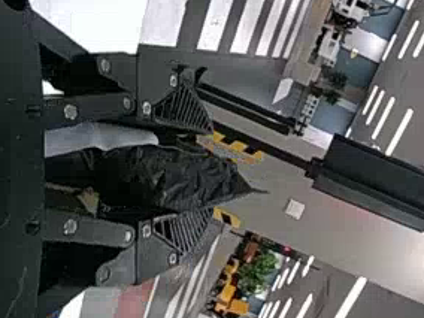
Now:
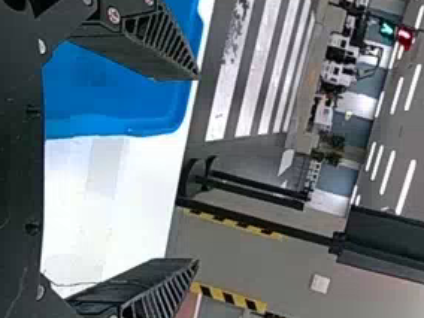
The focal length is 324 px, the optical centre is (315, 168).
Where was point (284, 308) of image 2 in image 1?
[260, 229]
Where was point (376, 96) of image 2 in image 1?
[388, 37]
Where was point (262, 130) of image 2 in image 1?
[260, 51]
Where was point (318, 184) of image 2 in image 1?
[313, 121]
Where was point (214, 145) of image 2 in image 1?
[206, 56]
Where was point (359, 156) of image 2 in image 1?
[358, 98]
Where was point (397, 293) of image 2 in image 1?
[367, 227]
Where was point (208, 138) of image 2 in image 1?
[200, 45]
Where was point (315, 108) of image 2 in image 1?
[321, 38]
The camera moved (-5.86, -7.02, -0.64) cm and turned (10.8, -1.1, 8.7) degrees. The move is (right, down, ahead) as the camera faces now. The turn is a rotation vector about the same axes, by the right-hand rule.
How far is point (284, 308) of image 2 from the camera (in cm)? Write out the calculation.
Match in image 1: (260, 229)
Lens distortion: small
Corrected for the turn = (260, 229) rotated by (-10.8, 1.1, -8.7) degrees = (279, 303)
Disparity in x = 279 − 284 = -5 px, too small to triangulate
Depth by eye ≈ 238.3 cm
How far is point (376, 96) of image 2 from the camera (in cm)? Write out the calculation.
Match in image 1: (388, 37)
Lens distortion: small
Corrected for the turn = (388, 37) rotated by (-10.8, 1.1, -8.7) degrees = (375, 94)
Disparity in y = 94 − 96 = -2 px, too small to triangulate
Depth by eye ≈ 1093.3 cm
